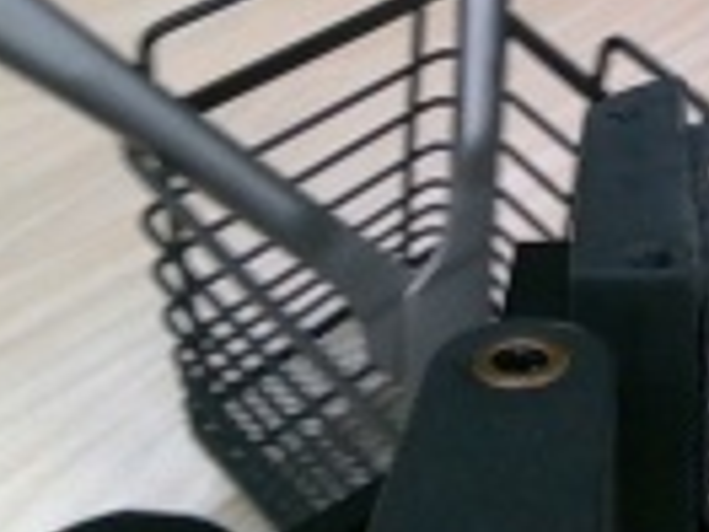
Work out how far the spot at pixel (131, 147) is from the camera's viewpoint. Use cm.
About 22.5cm
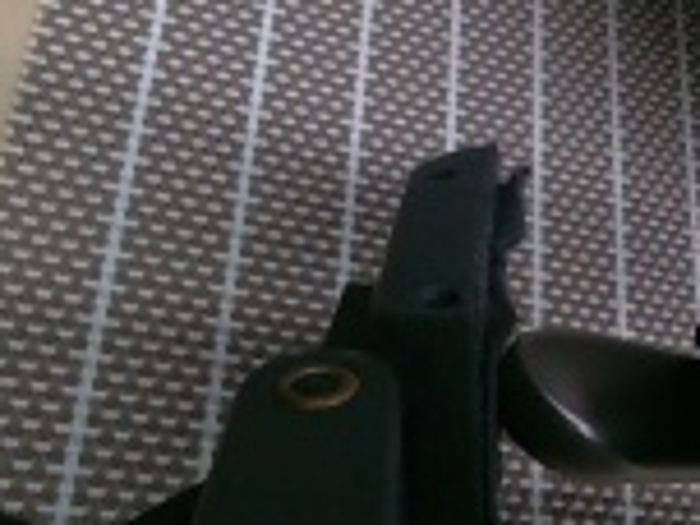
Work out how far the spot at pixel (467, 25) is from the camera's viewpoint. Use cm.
About 13.7cm
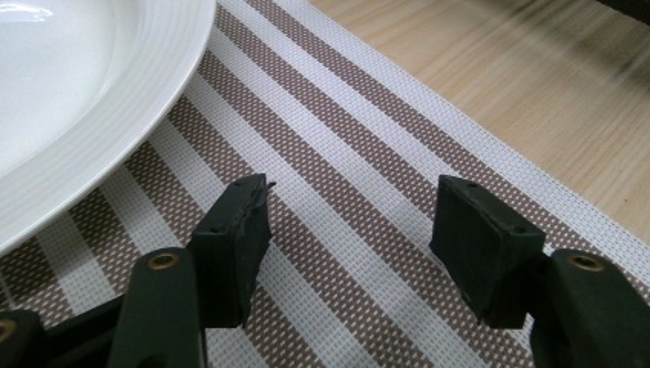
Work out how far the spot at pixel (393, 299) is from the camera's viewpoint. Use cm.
About 9.9cm
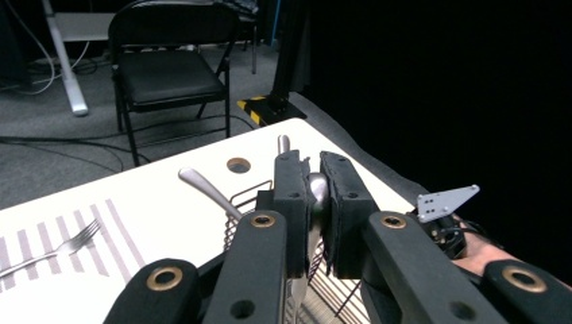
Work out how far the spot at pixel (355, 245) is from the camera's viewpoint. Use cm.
About 8.1cm
